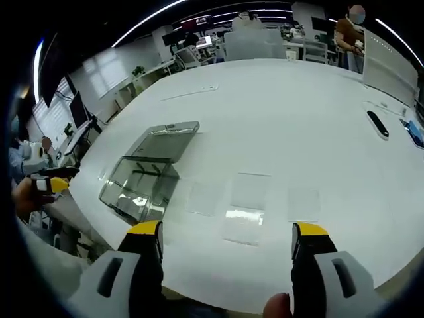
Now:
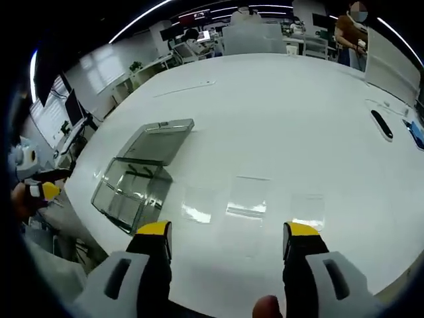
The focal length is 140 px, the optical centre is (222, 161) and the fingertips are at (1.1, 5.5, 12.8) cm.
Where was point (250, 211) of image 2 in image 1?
[251, 205]
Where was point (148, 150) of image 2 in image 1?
[156, 149]
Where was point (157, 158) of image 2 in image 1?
[165, 156]
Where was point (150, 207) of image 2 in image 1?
[158, 201]
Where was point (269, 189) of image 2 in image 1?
[269, 184]
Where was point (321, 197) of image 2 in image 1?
[319, 193]
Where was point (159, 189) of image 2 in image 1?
[167, 185]
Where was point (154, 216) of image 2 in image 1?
[161, 210]
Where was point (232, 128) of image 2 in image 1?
[234, 130]
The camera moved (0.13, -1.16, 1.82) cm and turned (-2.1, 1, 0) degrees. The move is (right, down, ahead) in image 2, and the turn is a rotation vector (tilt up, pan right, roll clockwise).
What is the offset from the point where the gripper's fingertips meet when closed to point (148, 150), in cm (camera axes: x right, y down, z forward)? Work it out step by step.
Match in image 1: (156, 149)
Lens distortion: small
With the camera's turn undone = (156, 149) rotated by (2.1, -1, 0) degrees = (153, 144)
Shift in y = 144 - 150 = -6 px, too small to triangulate
Depth by eye ~ 25.8 cm
Right of the camera ~ -15.3 cm
Down from the camera ~ -2.3 cm
Offset = (right, down, depth) - fingertips = (-15.3, -2.3, 25.8) - (1.1, 5.5, 12.8) = (-16.4, -7.8, 13.0) cm
Between the fingers? no
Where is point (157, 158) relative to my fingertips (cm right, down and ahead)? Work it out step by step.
Match in image 1: (165, 156)
Lens distortion: small
With the camera's turn undone = (165, 156) rotated by (2.1, -1, 0) degrees = (162, 151)
Shift in y = 151 - 158 = -7 px, too small to triangulate
Depth by eye ~ 23.0 cm
Right of the camera ~ -11.7 cm
Down from the camera ~ -0.5 cm
Offset = (right, down, depth) - fingertips = (-11.7, -0.5, 23.0) - (1.1, 5.5, 12.8) = (-12.8, -6.0, 10.2) cm
Between the fingers? no
